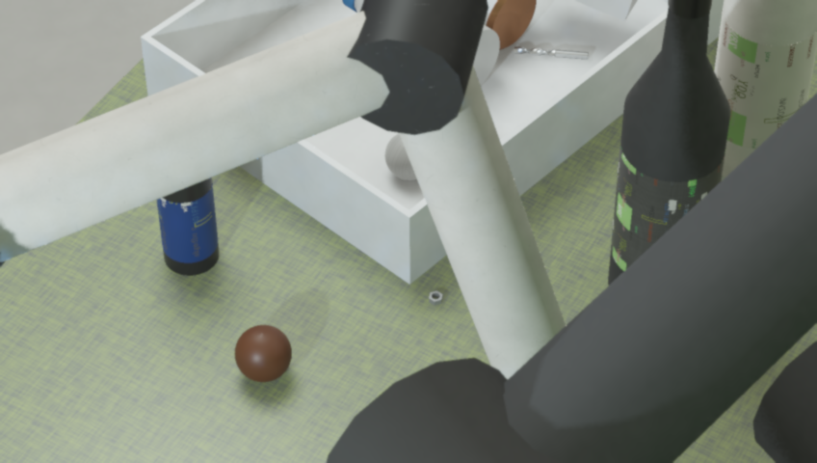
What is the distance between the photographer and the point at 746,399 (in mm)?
1615

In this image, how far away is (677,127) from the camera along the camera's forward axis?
1528 millimetres

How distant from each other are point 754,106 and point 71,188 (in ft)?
2.39

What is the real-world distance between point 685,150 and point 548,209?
0.23 m

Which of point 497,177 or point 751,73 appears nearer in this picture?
point 497,177

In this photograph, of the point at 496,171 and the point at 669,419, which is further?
the point at 496,171

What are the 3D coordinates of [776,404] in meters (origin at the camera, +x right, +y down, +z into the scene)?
(0.233, 0.110, 1.386)

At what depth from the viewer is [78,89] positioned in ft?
10.16

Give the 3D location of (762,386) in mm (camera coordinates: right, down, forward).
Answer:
(263, 115, 1624)

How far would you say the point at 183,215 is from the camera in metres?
1.65

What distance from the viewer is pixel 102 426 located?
5.250 feet

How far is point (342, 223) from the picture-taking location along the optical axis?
171.7cm

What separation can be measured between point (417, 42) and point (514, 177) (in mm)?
598

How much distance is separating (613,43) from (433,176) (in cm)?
68.1

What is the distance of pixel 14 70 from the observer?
122.99 inches

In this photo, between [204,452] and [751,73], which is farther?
[751,73]

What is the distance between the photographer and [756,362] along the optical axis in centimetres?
104.4
